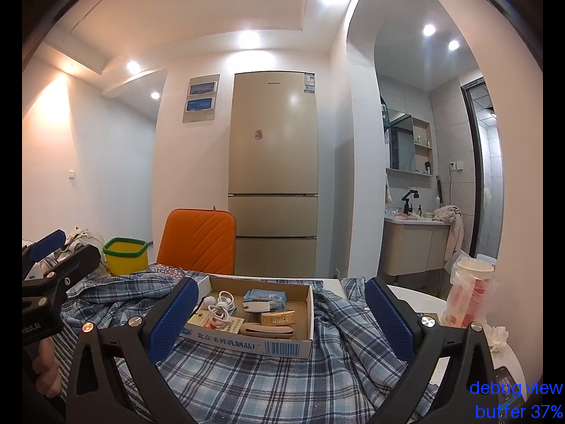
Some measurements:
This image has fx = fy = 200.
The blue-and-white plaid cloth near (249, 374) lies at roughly 0.206 m from the camera.
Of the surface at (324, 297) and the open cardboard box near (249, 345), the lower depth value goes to the open cardboard box near (249, 345).
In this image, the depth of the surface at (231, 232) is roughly 0.621 m.
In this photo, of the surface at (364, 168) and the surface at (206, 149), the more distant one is the surface at (206, 149).
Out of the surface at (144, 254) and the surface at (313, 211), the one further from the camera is the surface at (313, 211).
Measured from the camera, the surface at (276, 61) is 1.462 m away.
